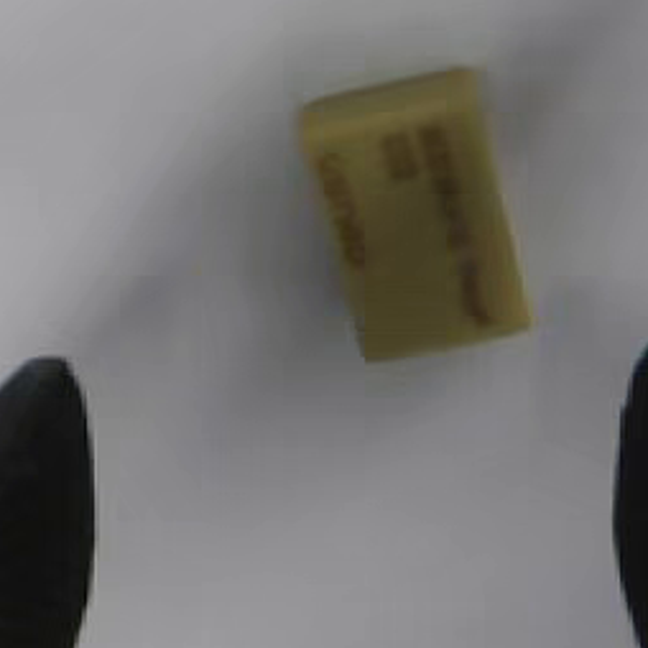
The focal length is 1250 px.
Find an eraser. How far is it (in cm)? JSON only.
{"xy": [401, 159], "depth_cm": 13.7}
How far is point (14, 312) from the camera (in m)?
0.16
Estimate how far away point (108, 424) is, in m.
0.16
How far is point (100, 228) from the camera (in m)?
0.15
